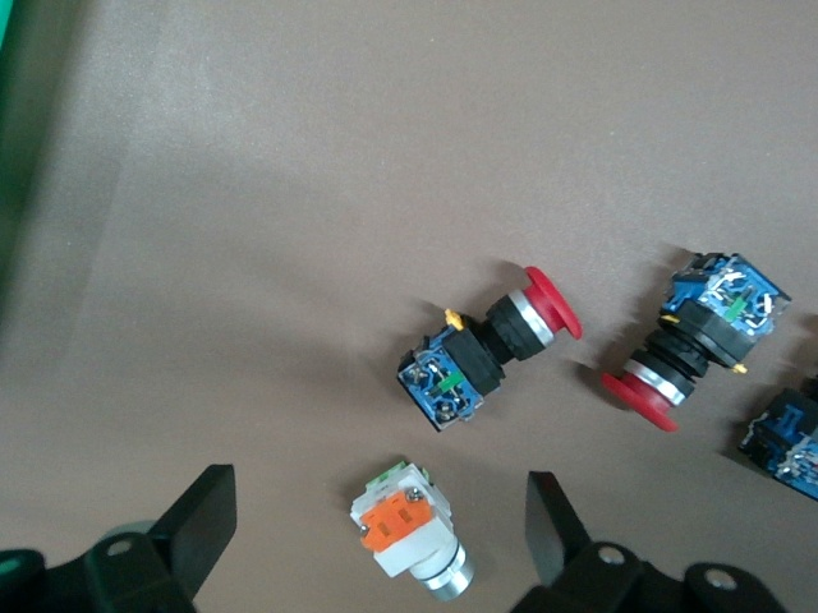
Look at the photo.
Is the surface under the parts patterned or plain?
It is plain, with a fine speckled grain and no printed pattern.

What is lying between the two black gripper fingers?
A white part with an orange section and a shiny silver end is lying between them.

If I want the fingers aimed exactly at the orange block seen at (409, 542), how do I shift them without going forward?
0.9 cm right and 4.7 cm down in the gripper's frame.

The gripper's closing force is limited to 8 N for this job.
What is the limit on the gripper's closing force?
The closing force is limited to 8 N.

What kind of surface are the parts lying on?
They are lying on a smooth, plain greyish-beige surface.

